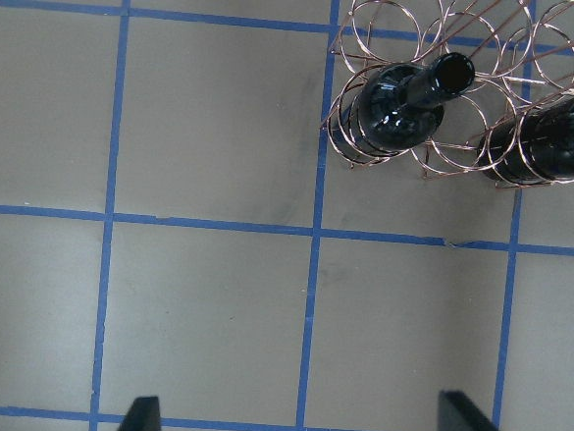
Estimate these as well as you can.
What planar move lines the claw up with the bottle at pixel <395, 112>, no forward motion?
right: 3.6 inches; up: 5.4 inches

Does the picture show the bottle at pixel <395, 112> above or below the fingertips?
above

